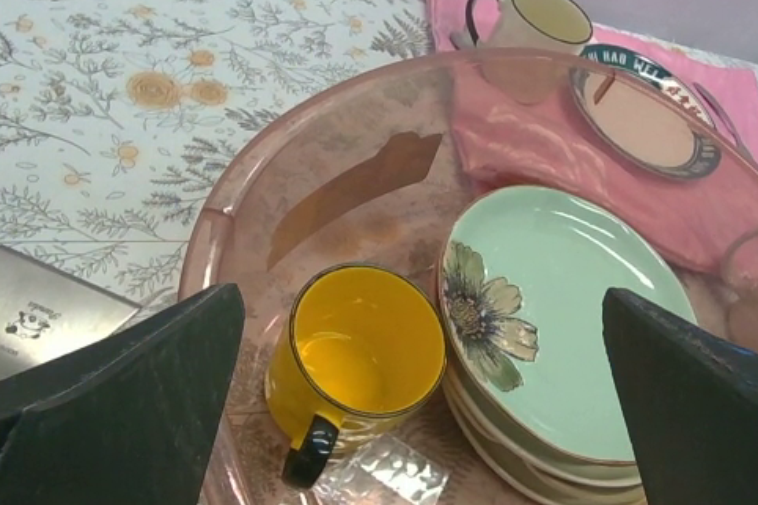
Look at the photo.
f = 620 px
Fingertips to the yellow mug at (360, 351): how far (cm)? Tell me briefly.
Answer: Something like 26.0 centimetres.
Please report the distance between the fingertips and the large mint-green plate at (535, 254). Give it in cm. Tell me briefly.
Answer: About 29.3 centimetres straight-line.
